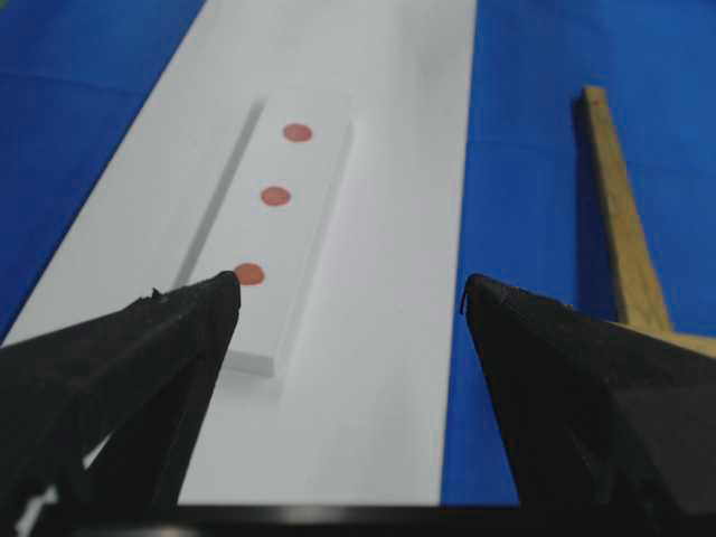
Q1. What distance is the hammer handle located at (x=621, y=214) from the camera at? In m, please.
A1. 0.446 m from the camera.

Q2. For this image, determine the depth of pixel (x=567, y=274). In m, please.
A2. It's roughly 0.435 m from the lens.

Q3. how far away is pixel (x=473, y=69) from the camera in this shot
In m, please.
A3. Approximately 0.576 m.

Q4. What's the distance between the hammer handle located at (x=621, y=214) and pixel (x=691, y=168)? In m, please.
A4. Approximately 0.111 m.

